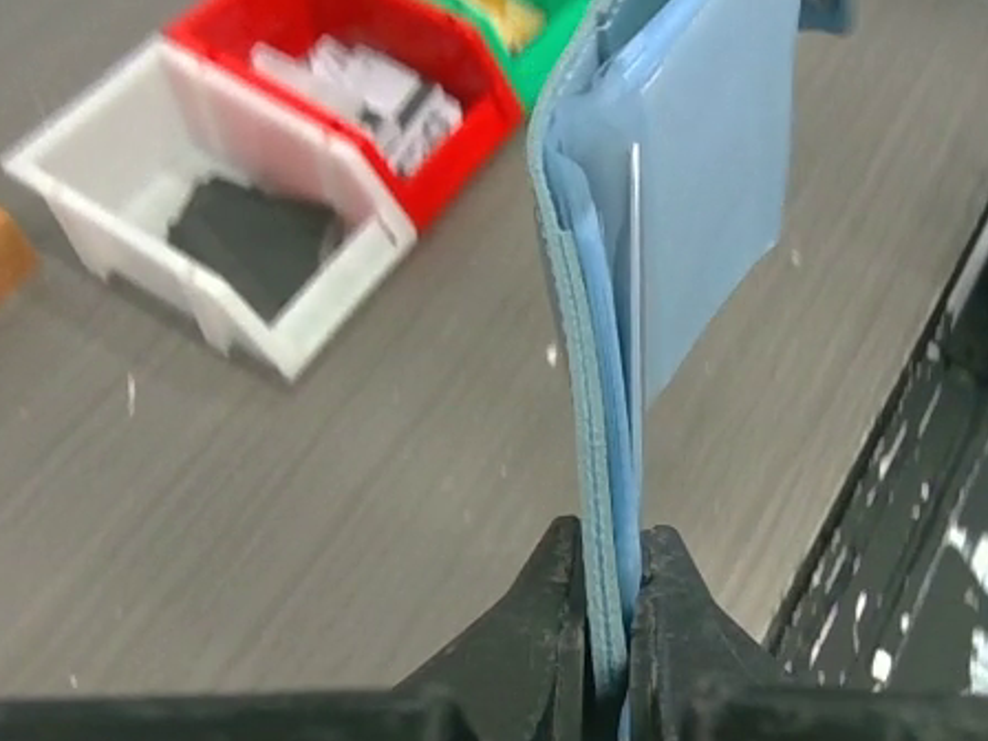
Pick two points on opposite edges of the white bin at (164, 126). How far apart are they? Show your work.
Real size ≈ 19.4 cm
Opposite edges: (62, 108), (365, 297)
Size in the image = √((365 − 62)² + (297 − 108)²) = 357 px
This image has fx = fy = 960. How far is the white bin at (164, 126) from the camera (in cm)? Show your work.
Distance from the camera = focal length × real size ÷ size in the image = 960 × 19.4 ÷ 357 = 52.2 cm
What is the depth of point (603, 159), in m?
0.131
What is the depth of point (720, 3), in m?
0.154
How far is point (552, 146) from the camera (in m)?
0.128
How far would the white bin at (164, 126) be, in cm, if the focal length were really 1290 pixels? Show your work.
Distance from the camera = focal length × real size ÷ size in the image = 1290 × 19.4 ÷ 357 = 70.1 cm
